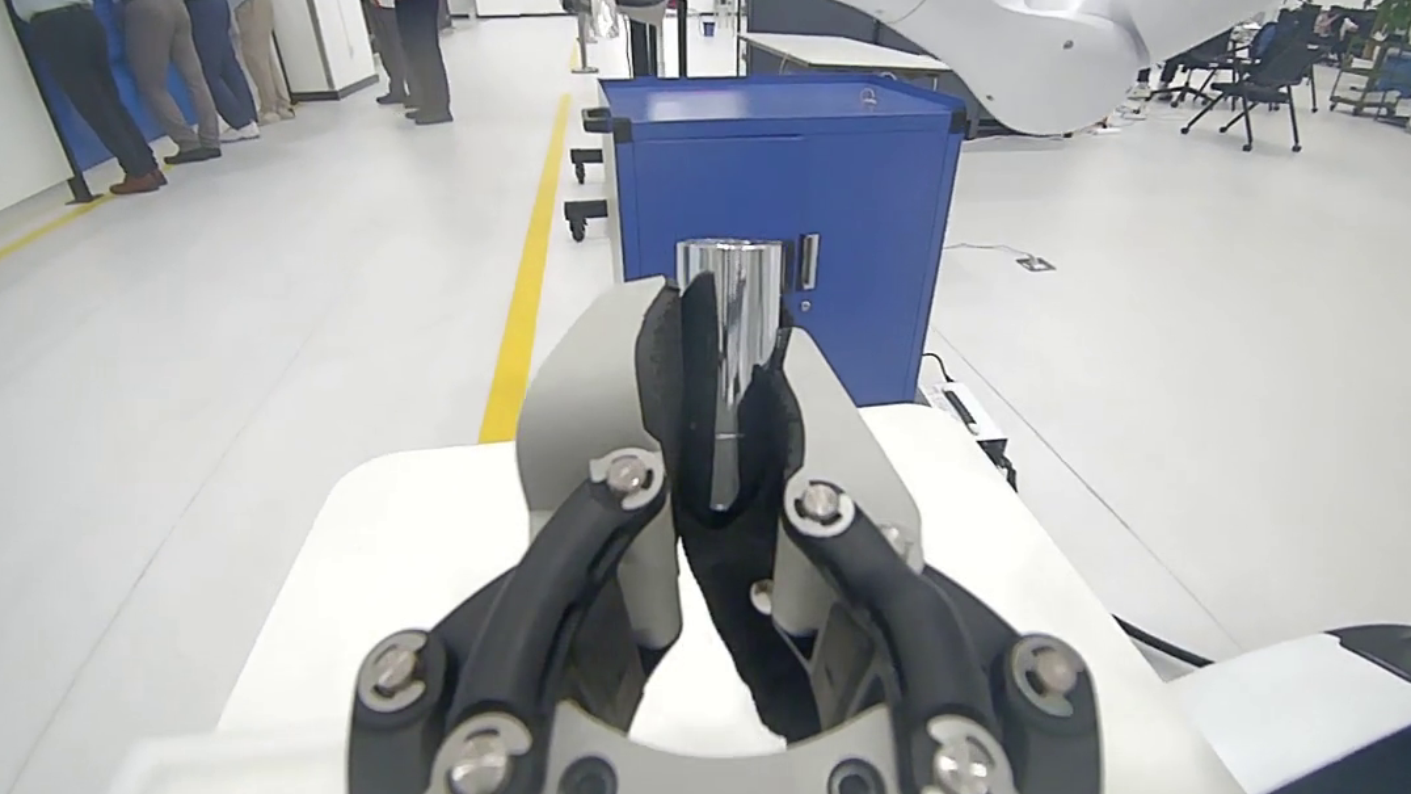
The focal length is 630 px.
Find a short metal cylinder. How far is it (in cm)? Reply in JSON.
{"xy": [746, 271], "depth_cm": 11.1}
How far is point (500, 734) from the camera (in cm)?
6.0
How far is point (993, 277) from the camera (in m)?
2.449
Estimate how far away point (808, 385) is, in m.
0.107
